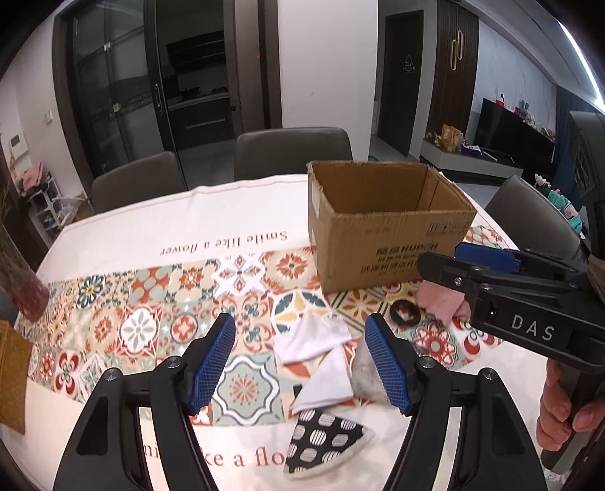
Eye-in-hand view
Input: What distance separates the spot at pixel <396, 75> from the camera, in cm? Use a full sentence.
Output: The camera is separated from the spot at pixel <396, 75> by 231.2 cm.
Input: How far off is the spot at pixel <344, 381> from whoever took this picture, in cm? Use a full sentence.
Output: Relative to the camera, the spot at pixel <344, 381> sits at a depth of 24.9 cm.
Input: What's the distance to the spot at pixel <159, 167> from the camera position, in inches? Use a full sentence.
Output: The spot at pixel <159, 167> appears at a camera distance of 23.4 in.
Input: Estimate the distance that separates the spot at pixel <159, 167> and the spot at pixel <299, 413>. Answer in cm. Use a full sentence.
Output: The direct distance between the spot at pixel <159, 167> and the spot at pixel <299, 413> works out to 73.6 cm.
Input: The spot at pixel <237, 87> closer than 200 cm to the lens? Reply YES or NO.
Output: YES.
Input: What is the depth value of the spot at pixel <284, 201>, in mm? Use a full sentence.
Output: The camera sees the spot at pixel <284, 201> at a depth of 549 mm.
